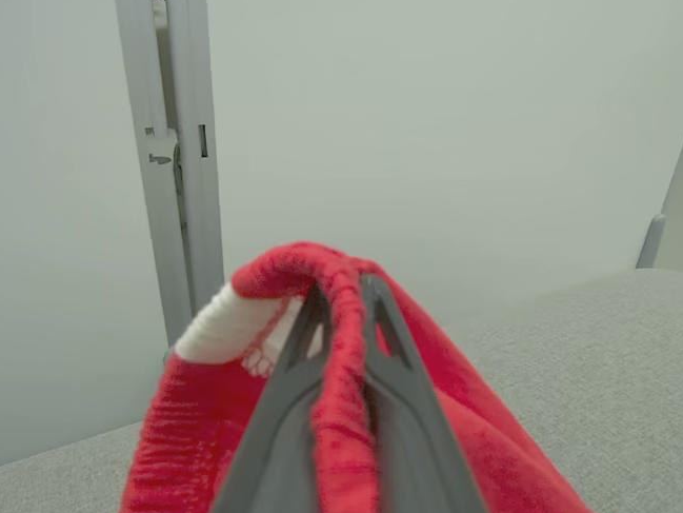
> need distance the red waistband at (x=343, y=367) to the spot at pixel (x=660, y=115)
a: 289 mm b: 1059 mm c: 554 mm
b
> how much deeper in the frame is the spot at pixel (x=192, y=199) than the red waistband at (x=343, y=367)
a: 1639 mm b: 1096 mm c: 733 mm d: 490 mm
d
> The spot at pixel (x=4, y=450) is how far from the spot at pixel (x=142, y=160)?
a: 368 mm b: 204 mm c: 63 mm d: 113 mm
a
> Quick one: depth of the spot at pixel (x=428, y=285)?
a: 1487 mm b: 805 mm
b
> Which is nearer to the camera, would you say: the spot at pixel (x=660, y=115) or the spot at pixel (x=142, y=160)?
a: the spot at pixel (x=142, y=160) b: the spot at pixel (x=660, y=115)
a
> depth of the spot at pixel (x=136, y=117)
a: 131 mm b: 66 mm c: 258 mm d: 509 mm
d
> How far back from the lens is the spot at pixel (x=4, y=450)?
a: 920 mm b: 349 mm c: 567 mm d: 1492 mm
c
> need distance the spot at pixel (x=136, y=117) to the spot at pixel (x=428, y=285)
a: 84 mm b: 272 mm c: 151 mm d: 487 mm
d
